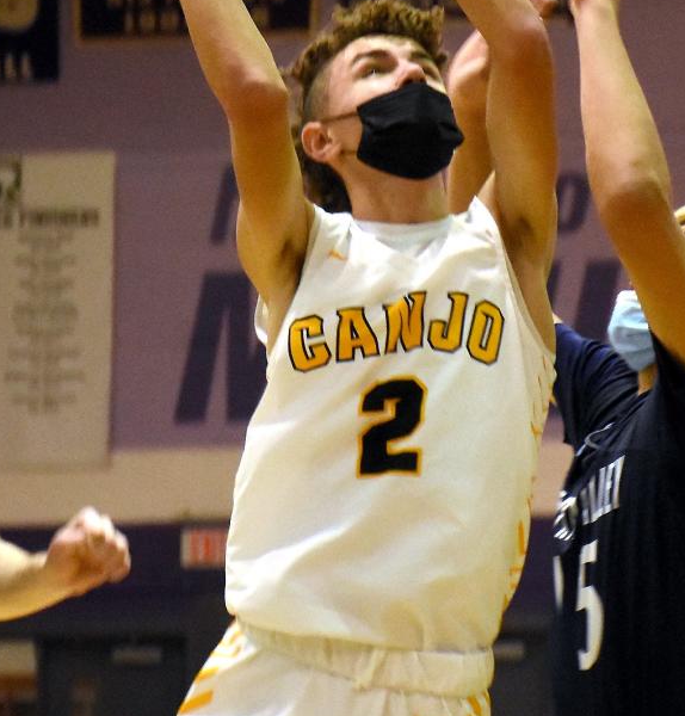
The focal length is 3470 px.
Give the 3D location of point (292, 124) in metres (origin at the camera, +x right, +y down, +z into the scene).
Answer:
(-0.09, -0.43, 6.46)

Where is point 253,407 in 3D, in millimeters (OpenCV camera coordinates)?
(-379, 211, 14793)

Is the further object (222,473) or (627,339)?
(222,473)

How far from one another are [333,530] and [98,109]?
34.6 ft

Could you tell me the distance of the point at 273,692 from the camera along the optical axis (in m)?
5.25

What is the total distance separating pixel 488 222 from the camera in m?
5.84

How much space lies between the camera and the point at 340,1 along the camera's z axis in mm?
15471

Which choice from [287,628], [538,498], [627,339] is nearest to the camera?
[287,628]

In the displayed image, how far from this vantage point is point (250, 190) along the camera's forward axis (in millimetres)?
5524

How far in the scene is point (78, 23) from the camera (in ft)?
51.9

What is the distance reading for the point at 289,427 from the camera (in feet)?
18.0

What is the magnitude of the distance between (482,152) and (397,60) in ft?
1.52

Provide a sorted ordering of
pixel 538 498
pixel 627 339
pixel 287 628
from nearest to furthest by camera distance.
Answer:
pixel 287 628 → pixel 627 339 → pixel 538 498

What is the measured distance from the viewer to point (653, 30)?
49.7ft

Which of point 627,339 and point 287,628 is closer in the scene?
point 287,628

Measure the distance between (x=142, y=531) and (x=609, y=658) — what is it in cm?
928

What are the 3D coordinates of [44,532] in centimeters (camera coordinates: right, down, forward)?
(-129, 76, 1503)

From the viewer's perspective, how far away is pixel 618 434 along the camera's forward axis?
6191mm

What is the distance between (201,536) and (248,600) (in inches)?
373

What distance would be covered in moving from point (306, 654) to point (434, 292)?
0.65m

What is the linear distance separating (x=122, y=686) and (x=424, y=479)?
30.1ft

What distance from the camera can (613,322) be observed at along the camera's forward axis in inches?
258

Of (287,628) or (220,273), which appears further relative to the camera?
(220,273)
